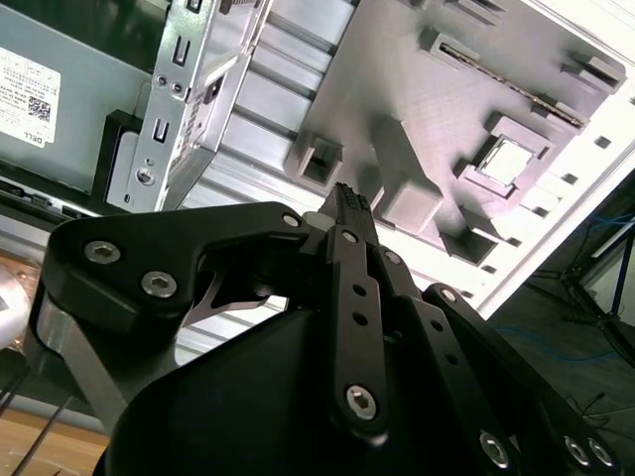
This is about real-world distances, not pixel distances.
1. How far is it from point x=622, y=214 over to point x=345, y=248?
approximately 157.4 cm
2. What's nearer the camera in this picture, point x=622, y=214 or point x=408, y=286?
point x=408, y=286
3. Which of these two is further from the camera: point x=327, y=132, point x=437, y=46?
point x=327, y=132
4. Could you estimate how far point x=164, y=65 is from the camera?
approximately 16.6 cm
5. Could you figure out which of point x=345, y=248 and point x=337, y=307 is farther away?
point x=345, y=248
